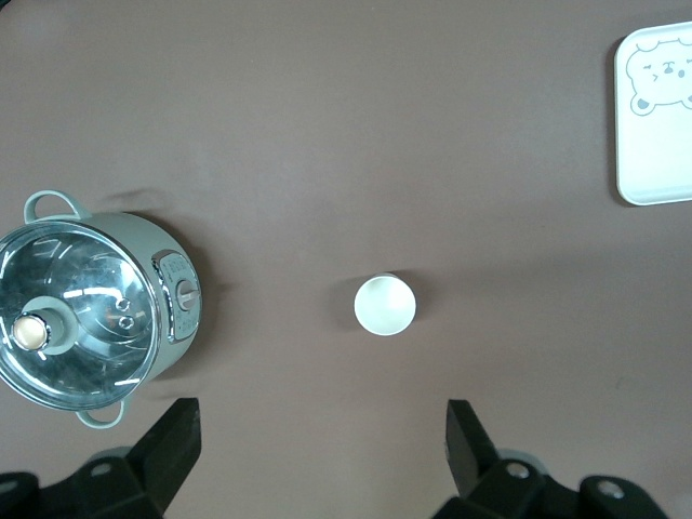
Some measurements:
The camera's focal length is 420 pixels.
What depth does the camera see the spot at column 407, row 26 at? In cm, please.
About 55.1 cm.

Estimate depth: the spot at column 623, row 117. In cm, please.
About 54.6 cm.

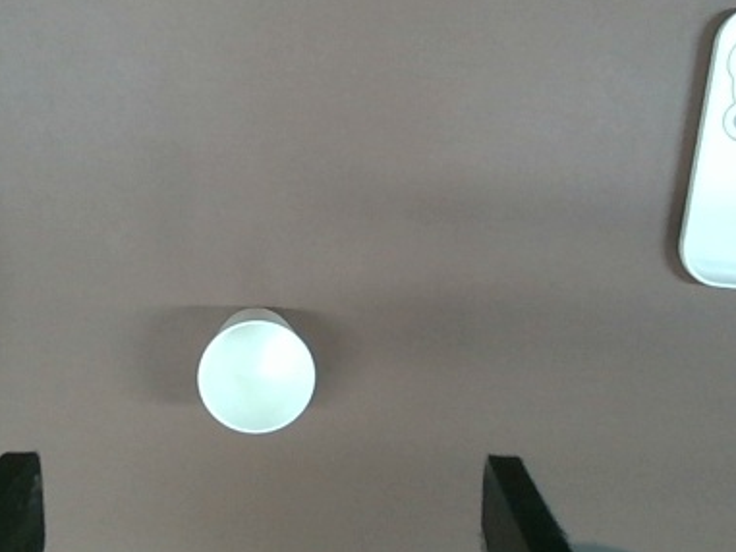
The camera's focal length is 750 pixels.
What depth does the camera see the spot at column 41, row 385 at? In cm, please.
About 55.6 cm.

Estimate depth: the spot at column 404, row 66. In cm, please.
About 55.5 cm.

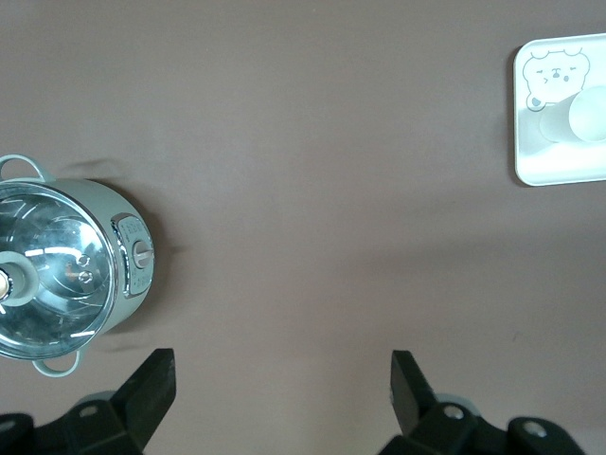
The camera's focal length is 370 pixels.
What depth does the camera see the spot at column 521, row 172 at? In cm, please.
About 58.3 cm.

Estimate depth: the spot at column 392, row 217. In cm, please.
About 60.0 cm.

